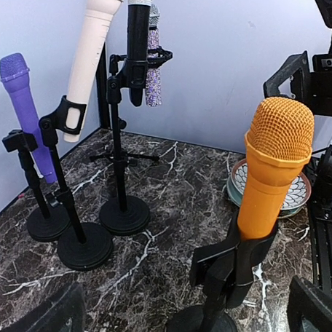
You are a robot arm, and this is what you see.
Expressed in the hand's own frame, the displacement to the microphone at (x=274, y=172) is 2 inches right, 1 inch up and 3 inches forward.
